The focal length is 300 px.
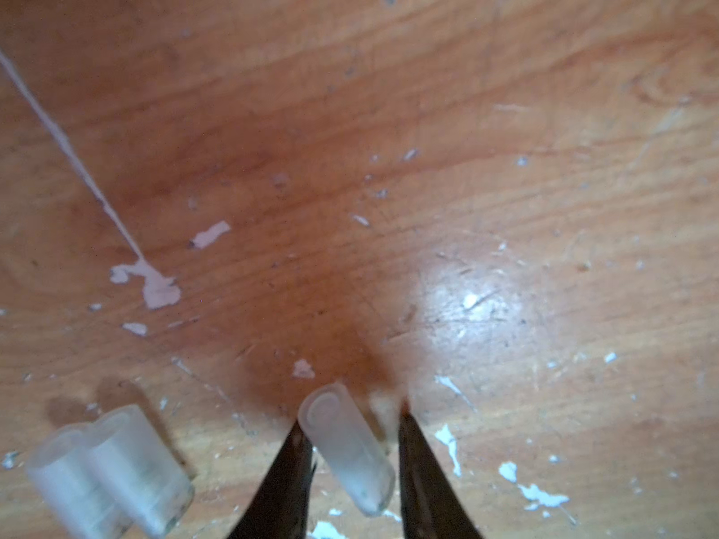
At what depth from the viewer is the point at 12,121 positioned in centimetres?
6.2

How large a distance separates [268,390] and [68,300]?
57 millimetres

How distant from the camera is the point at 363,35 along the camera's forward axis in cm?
5.9

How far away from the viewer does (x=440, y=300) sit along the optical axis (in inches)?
3.24

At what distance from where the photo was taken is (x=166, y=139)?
0.064 metres

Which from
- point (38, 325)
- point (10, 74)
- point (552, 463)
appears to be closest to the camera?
point (10, 74)

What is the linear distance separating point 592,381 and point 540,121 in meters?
0.075

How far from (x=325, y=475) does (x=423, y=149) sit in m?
0.102

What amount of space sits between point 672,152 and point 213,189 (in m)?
0.106

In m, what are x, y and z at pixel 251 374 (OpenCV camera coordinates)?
(-0.032, 0.028, 0.088)

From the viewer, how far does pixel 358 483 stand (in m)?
0.088

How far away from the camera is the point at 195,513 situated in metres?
0.110

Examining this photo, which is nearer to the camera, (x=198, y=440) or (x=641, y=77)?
(x=641, y=77)

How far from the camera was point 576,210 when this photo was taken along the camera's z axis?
75 millimetres

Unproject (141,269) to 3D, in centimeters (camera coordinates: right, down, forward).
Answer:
(-5.5, 0.0, 7.5)

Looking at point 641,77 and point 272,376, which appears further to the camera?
point 272,376

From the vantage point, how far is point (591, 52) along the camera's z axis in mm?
62
